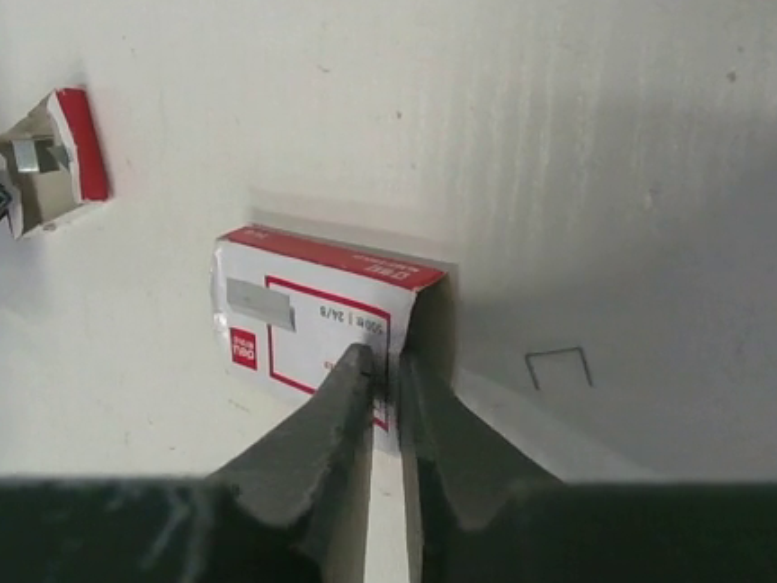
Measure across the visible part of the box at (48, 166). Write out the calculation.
Actual size ≈ 4.2 cm
Endpoints: (33, 109), (64, 223)
Size in the image = √((64 - 33)² + (223 - 109)²) = 118 px
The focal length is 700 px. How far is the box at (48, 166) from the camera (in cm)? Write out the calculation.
Distance from the camera = focal length × actual size / size in the image = 700 × 4.2 / 118 = 24.9 cm
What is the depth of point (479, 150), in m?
0.135
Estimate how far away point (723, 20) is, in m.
0.102
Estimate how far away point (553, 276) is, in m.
0.131
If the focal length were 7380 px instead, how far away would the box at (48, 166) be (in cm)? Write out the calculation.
Distance from the camera = focal length × actual size / size in the image = 7380 × 4.2 / 118 = 262.7 cm
